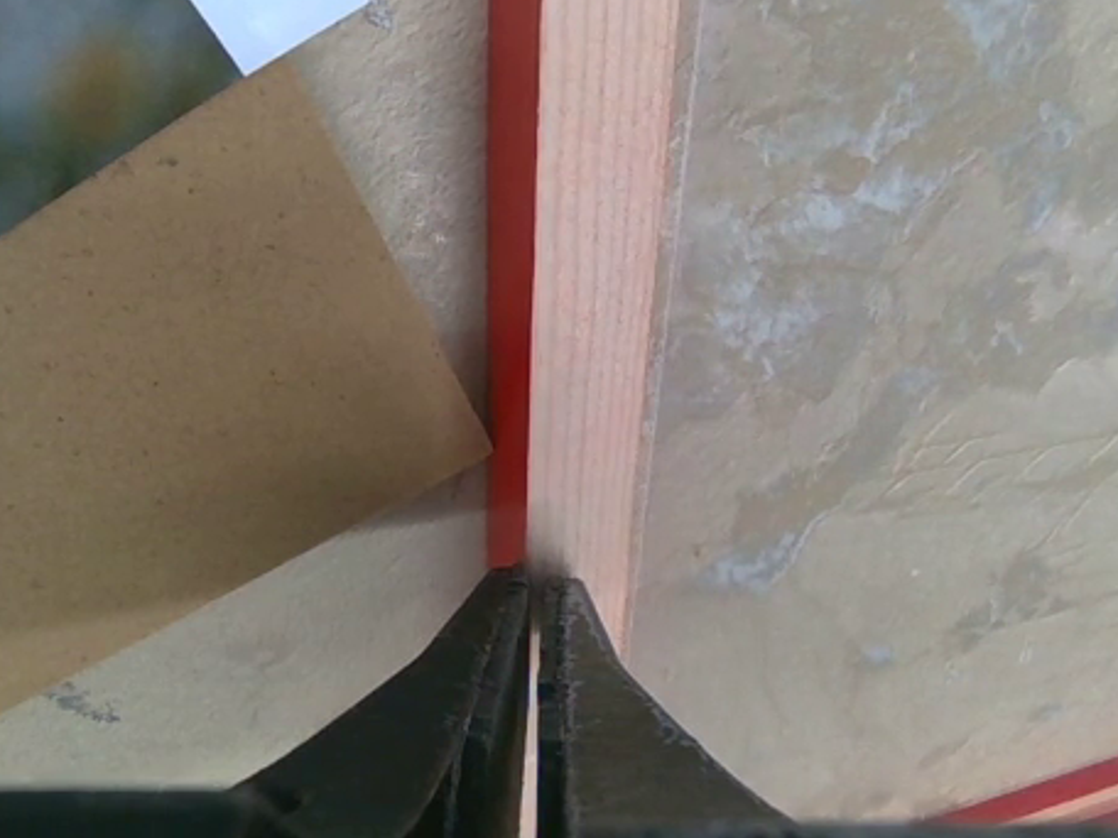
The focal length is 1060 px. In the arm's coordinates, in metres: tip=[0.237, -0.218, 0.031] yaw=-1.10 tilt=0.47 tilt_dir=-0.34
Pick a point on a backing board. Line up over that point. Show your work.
Backing board: pixel (28, 434)
Where the gripper would land: (509, 541)
Error right in the image ≈ -0.060 m
Error up in the image ≈ 0.029 m
Image right, in the arm's axes = (cos(yaw), sin(yaw)) = (cos(-1.10), sin(-1.10)) = (0.454, -0.891)
Image up, in the arm's axes = (-sin(yaw), cos(yaw)) = (0.891, 0.454)
Move = error right · image right + error up · image up = -0.060 · (0.454, -0.891) + 0.029 · (0.891, 0.454) = (-0.001, 0.067) m
Goal = tip + move = (0.237, -0.218) + (-0.001, 0.067) = (0.236, -0.151) m
Length of the move = √((-0.001)² + 0.067²) = 0.067 m
Lined up to begin with (within 0.02 m)? 0.067 ≥ 0.02, so no
